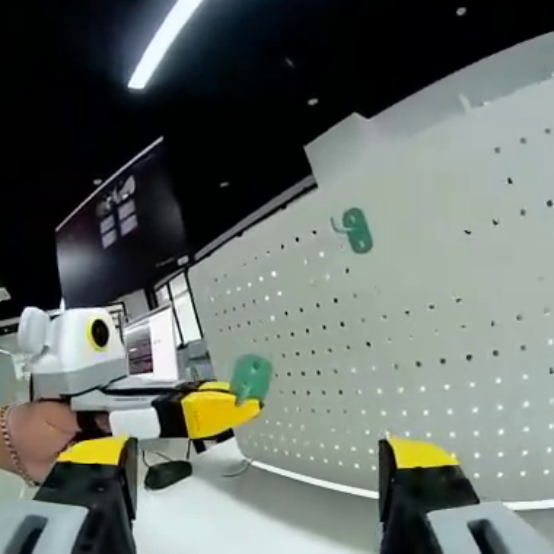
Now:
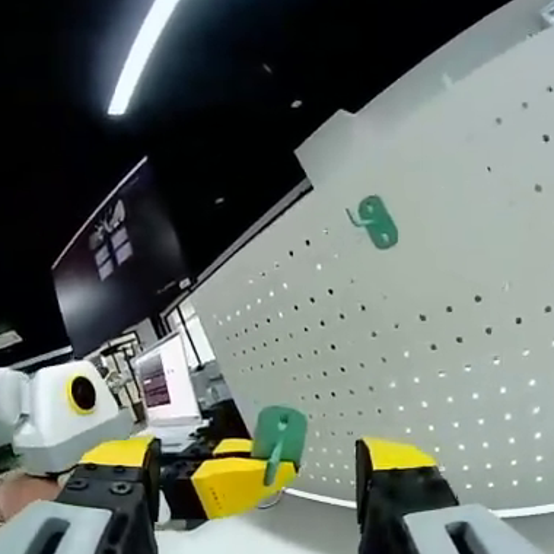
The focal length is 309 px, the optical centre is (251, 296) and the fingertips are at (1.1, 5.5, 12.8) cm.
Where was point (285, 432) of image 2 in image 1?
[255, 376]
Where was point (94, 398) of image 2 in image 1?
[107, 339]
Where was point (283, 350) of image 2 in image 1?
[265, 330]
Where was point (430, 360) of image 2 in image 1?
[394, 352]
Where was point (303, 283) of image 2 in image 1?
[290, 273]
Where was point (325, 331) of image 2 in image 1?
[304, 317]
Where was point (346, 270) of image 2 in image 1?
[327, 267]
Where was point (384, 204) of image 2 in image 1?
[364, 217]
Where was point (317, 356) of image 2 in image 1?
[293, 338]
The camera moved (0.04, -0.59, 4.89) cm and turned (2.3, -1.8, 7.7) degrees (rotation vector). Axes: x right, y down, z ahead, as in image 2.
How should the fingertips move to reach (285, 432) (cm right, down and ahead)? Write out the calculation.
In image 1: (255, 376)
Lens distortion: too large to triangulate
Depth ≈ 12.6 cm
Right of the camera ≈ 1.5 cm
Down from the camera ≈ 6.0 cm
From the fingertips = (right, down, depth) − fingertips = (1.5, 6.0, 12.6) − (1.1, 5.5, 12.8) = (0.4, 0.5, -0.2) cm
Is that point where the fingertips would close? yes
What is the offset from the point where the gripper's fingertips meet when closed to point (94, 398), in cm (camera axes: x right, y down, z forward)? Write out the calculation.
In image 1: (107, 339)
Lens distortion: too large to triangulate
Depth ≈ 15.4 cm
Right of the camera ≈ -9.1 cm
Down from the camera ≈ 5.9 cm
From the fingertips = (right, down, depth) − fingertips = (-9.1, 5.9, 15.4) − (1.1, 5.5, 12.8) = (-10.2, 0.4, 2.6) cm
Is that point where the fingertips would close? no
